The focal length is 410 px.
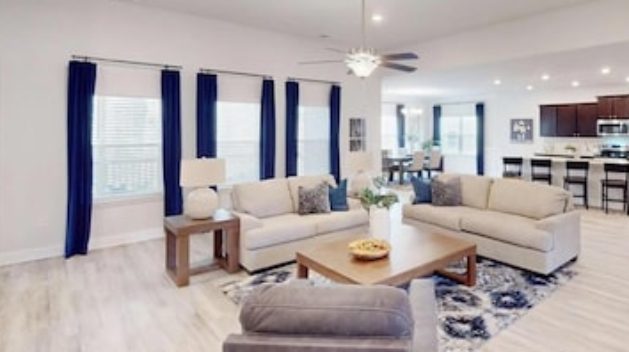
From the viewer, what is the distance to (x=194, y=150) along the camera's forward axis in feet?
20.6

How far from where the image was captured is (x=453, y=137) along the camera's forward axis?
43.3ft

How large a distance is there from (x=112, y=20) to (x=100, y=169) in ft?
6.09

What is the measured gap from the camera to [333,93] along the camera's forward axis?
7.31 m

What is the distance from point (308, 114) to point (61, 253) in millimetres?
3697

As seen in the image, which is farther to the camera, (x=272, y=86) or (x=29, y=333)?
(x=272, y=86)

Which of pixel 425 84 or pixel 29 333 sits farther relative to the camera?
pixel 425 84

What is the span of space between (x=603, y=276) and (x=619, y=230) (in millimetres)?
2251

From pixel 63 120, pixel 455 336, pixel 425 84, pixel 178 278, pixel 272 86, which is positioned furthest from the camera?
pixel 425 84

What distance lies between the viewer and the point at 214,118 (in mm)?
6239

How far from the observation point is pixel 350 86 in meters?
7.59

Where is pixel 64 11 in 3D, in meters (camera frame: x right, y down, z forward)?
(-2.80, -1.97, 5.38)

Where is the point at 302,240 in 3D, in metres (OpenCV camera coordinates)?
(-0.05, 0.66, 4.69)

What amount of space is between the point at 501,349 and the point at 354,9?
4.24 metres

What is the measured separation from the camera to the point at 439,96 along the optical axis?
489 inches

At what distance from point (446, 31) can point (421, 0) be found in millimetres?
1539

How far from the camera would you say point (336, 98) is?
732cm

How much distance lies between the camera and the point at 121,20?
5.66 meters

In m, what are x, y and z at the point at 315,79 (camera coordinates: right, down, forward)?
(0.09, -1.70, 7.16)

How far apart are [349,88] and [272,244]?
157 inches

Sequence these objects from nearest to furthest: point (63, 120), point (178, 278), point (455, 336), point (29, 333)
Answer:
1. point (455, 336)
2. point (29, 333)
3. point (178, 278)
4. point (63, 120)

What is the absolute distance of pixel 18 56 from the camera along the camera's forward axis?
5.24 m

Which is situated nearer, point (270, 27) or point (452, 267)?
point (452, 267)
